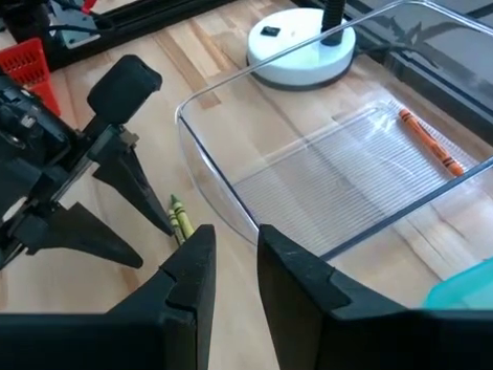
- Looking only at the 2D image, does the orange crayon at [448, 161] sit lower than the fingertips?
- no
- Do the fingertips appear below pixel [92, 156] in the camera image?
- yes
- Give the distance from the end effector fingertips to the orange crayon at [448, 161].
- 27.7 cm
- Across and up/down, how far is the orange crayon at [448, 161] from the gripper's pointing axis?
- right: 19.9 cm; down: 2.9 cm
